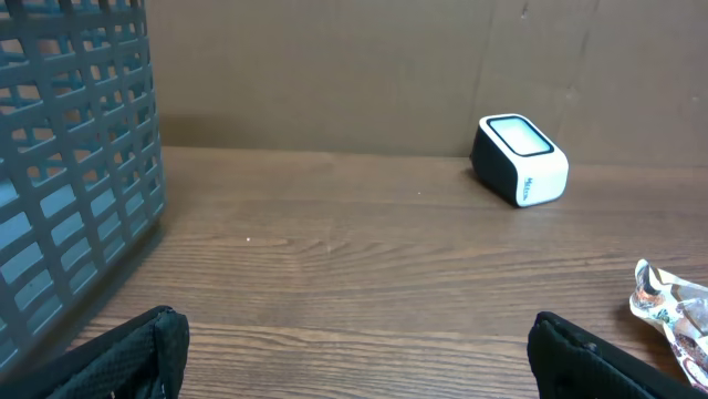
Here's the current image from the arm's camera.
Forward distance along the gripper's pointing direction, fingertips to the grey plastic lattice basket at [82, 177]? [metres] Answer: ~0.164 m.
Relative to where the hand is now, is the grey plastic lattice basket at [82, 177] left or right? Answer: Left.
